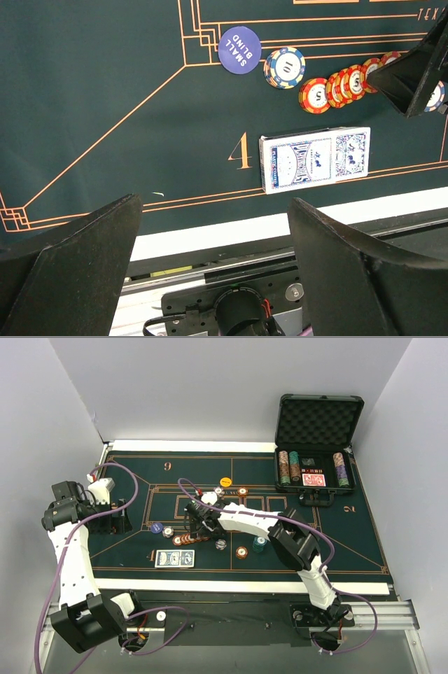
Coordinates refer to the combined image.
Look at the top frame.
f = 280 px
the purple small-blind button at <239, 49> breadth:
0.047 m.
